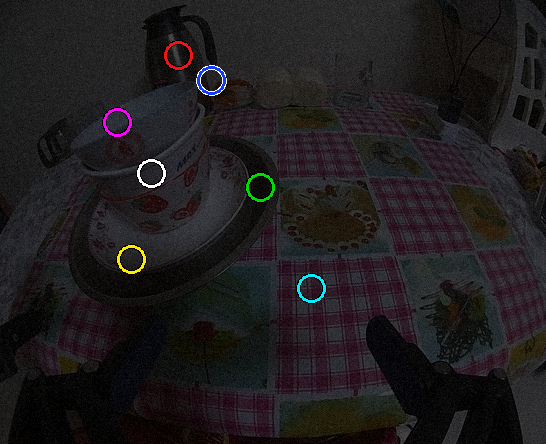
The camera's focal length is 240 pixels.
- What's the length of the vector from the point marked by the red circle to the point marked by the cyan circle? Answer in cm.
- 48.3 cm.
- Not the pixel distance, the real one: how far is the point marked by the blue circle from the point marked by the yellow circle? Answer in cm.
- 57.9 cm.
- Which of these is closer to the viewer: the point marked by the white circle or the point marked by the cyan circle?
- The point marked by the white circle.
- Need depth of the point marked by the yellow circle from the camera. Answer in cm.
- 19.2 cm.
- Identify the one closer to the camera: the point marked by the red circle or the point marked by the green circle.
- The point marked by the green circle.
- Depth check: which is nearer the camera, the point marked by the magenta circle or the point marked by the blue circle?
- The point marked by the magenta circle.
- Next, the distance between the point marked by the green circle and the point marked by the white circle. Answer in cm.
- 9.7 cm.
